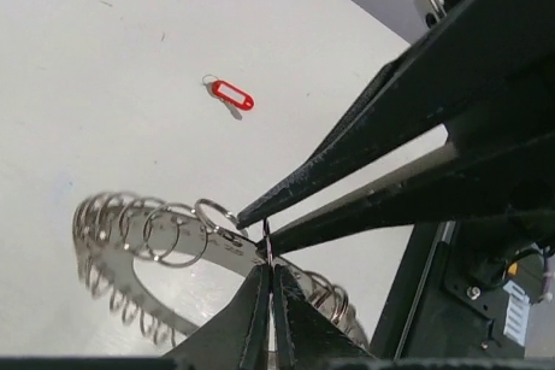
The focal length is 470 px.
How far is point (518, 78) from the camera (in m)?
0.11
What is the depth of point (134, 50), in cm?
49.0
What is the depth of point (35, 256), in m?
0.36
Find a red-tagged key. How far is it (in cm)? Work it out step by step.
Pixel: (223, 90)
Opposite edges: (212, 84), (253, 106)
Size in pixels = √((253 - 212)² + (106 - 84)²) = 47 px
Physical size ≈ 4.9 cm
Depth = focal length × physical size / size in pixels = 470 × 4.9 / 47 = 49.0 cm
